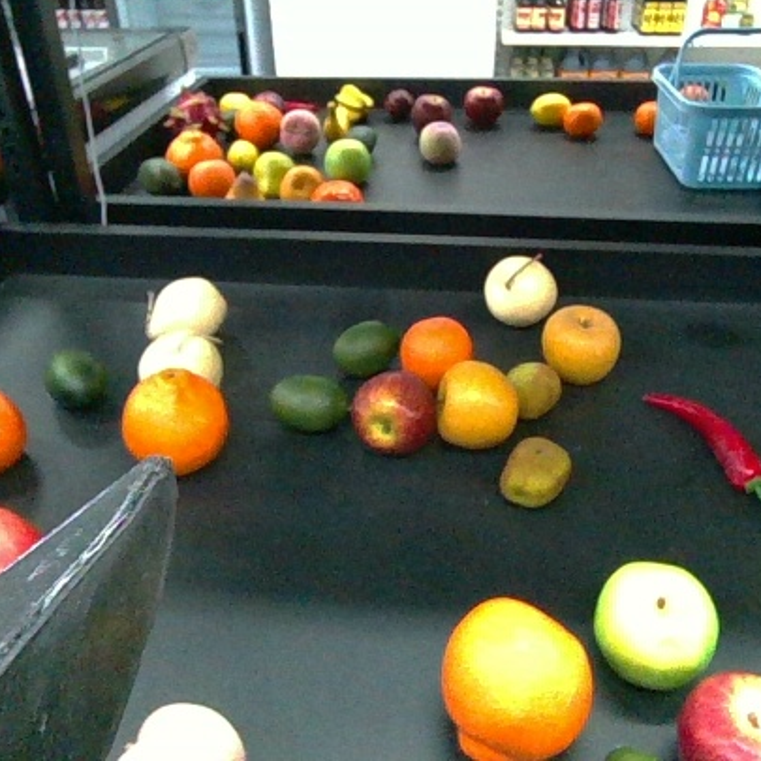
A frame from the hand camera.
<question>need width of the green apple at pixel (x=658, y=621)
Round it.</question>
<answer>8 cm</answer>
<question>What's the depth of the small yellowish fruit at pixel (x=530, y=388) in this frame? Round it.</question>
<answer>78 cm</answer>
